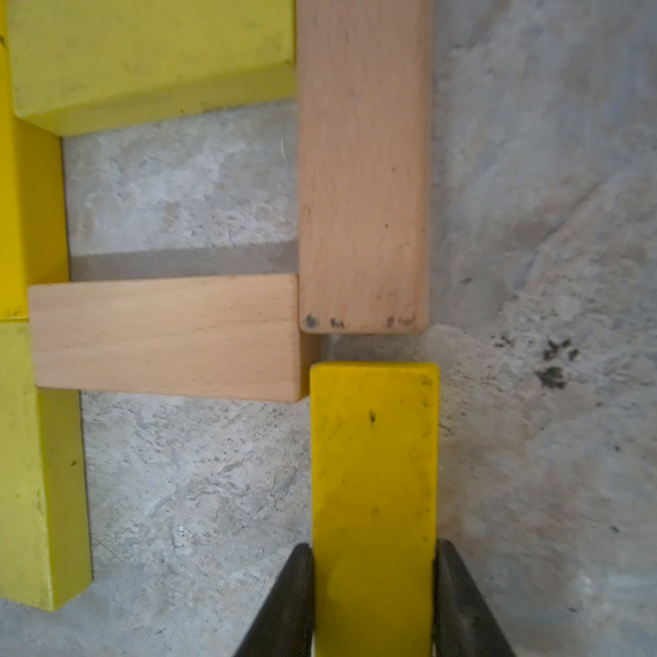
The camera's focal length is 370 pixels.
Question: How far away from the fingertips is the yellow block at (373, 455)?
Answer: 3.4 cm

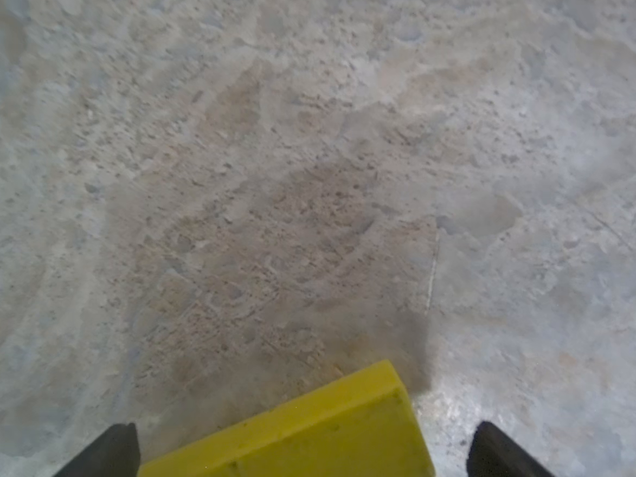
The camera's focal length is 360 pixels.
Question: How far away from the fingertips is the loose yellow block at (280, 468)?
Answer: 0.9 cm

